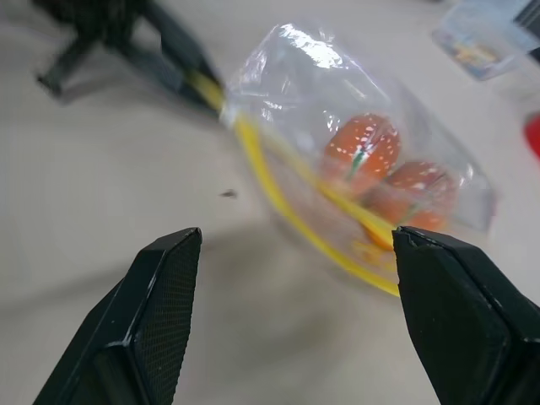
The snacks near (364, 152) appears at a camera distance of 211 millimeters.
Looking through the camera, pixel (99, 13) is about 181 millimeters away.
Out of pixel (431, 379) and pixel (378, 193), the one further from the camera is pixel (378, 193).
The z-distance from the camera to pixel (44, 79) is 184 millimeters.
